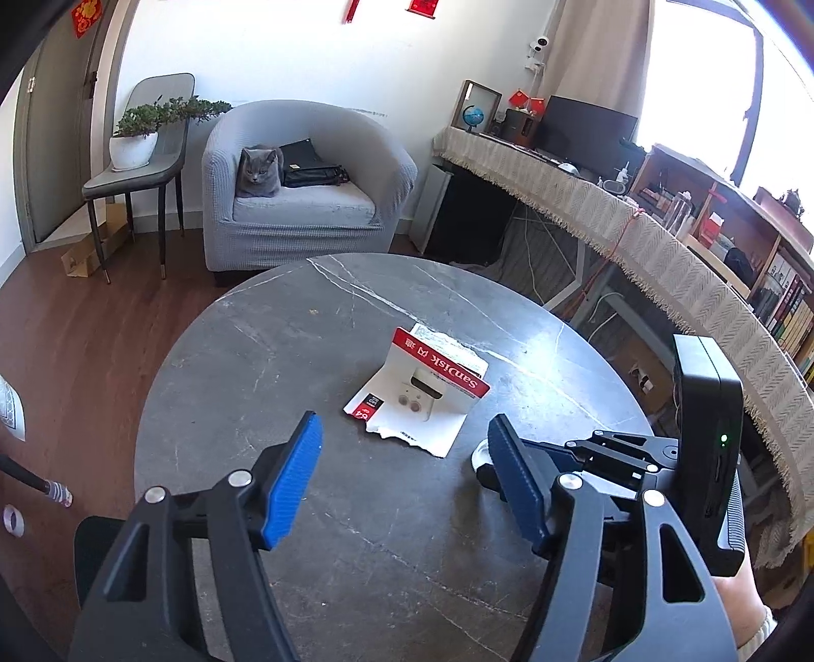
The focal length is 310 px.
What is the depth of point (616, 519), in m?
0.06
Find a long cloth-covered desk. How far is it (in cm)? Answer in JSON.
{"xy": [611, 220], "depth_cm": 70.7}
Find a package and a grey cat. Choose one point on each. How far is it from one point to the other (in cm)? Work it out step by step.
Package: pixel (423, 403), depth ≈ 22.6 cm
Grey cat: pixel (260, 171), depth ≈ 74.1 cm
Difference across the image ≈ 67.7 cm
Depth difference = 74.1 − 22.6 = 51.5 cm
Straight-line distance = √(difference across the image² + depth difference²) = √(67.7² + 51.5²) = 85.1 cm
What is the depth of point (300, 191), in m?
0.91
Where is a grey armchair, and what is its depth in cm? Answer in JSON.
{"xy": [306, 215], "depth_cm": 89.8}
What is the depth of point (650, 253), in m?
0.61
